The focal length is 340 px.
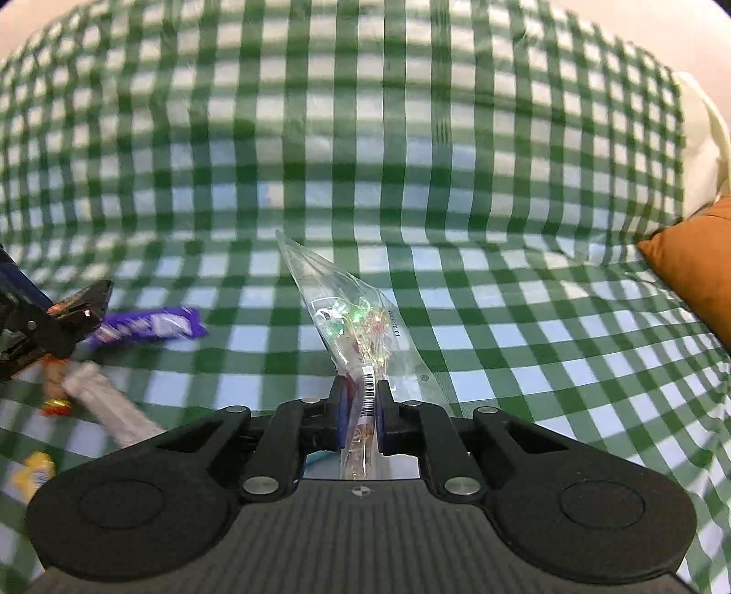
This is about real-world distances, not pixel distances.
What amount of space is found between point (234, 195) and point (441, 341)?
304 mm

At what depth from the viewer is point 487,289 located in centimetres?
36.1

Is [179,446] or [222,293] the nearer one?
[179,446]

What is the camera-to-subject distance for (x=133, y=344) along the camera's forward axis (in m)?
0.257

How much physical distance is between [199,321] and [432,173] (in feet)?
1.050

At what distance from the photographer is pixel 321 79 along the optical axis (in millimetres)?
352

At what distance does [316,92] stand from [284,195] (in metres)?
0.138

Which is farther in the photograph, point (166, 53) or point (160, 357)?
point (166, 53)

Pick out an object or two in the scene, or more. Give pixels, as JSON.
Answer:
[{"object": "orange cushion", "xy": [699, 270]}, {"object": "yellow packet", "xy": [32, 471]}]

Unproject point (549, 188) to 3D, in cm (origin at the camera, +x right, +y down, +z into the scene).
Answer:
(26.8, -16.8, 41.6)

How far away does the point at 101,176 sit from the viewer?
0.352m

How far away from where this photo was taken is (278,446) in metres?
0.070

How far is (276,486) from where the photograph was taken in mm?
56

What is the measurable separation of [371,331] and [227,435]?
86 mm

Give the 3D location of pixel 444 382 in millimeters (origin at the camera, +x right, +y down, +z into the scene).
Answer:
(65, 61, 259)

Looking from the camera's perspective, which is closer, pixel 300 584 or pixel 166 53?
pixel 300 584

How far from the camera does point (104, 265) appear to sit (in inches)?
13.94

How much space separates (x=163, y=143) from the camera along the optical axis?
0.351 metres
